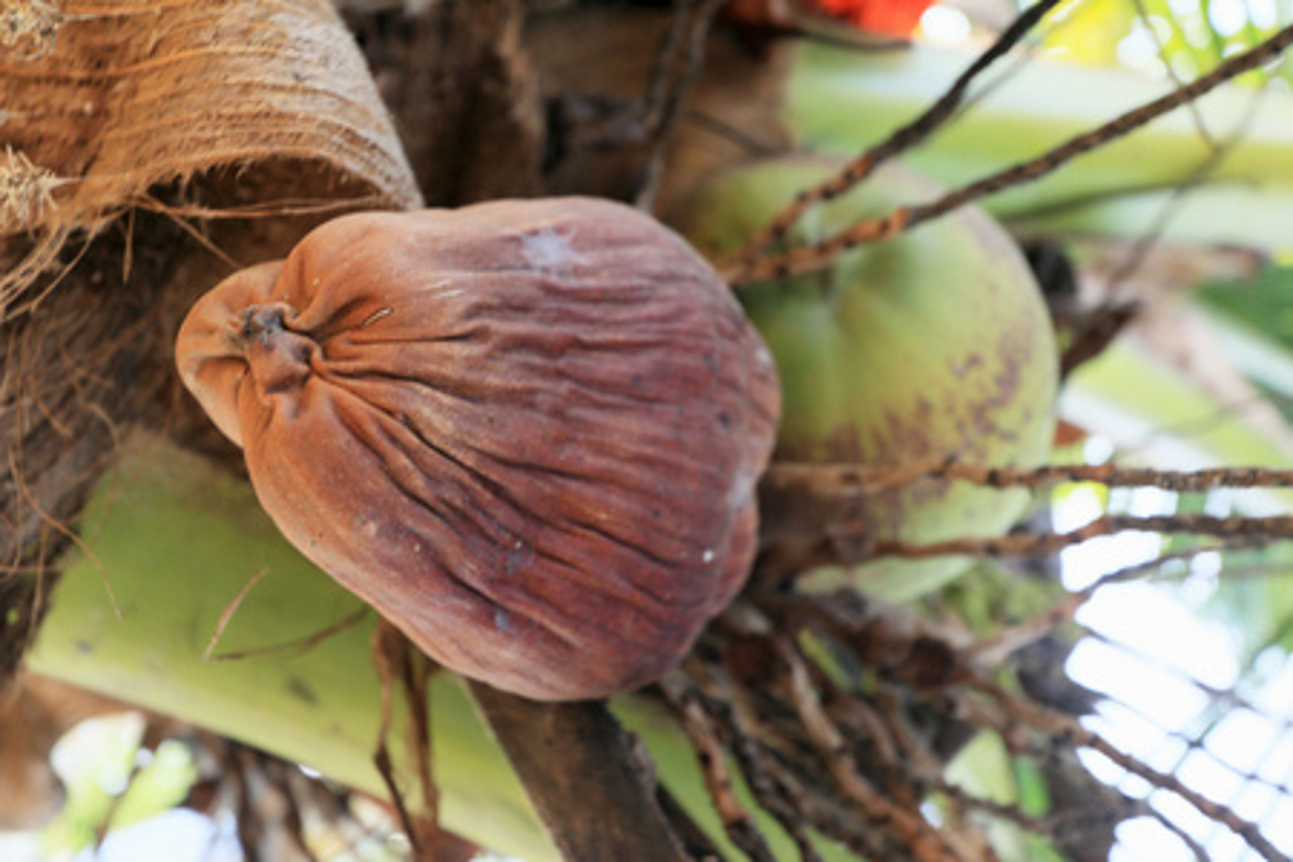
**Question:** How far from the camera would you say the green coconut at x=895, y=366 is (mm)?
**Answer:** 836 mm

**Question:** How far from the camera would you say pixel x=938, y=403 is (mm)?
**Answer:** 839 mm

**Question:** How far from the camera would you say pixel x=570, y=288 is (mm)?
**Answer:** 632 mm

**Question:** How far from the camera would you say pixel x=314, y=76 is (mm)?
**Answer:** 621 mm

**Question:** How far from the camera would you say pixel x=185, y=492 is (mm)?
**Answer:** 756 mm

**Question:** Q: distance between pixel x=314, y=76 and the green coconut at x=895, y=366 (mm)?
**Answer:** 308 mm

